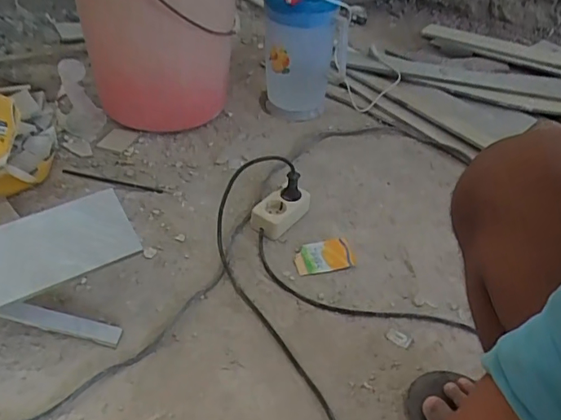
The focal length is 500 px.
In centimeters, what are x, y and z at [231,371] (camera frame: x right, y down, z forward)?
(-6.5, 21.2, 65.5)

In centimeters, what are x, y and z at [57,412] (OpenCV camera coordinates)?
(-26.5, 24.1, 59.3)

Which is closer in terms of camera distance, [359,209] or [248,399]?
[248,399]

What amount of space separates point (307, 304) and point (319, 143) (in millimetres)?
401

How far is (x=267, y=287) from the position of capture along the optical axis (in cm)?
75.7

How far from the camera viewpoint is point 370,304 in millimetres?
755

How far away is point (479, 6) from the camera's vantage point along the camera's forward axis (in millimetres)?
1482

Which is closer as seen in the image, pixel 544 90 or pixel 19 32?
pixel 544 90

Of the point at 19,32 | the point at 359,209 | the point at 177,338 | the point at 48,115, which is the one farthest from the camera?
the point at 19,32

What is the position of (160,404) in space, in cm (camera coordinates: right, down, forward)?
(-14.8, 23.9, 61.3)

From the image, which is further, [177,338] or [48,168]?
[48,168]

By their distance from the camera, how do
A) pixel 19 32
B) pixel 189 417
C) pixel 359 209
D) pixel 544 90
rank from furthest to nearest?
pixel 19 32 → pixel 544 90 → pixel 359 209 → pixel 189 417

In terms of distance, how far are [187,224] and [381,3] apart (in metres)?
1.068

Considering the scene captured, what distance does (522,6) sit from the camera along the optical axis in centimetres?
139.9

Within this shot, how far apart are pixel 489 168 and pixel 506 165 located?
1.2cm

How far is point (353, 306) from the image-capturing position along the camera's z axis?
0.749 m

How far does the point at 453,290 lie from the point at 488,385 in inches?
19.70

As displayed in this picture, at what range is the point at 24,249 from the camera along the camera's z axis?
62.8cm

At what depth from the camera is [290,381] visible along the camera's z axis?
25.63 inches

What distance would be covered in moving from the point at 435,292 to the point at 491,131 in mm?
485

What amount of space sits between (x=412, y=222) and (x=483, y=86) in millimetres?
501

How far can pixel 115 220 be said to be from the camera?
67.6 centimetres

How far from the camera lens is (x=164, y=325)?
695 mm
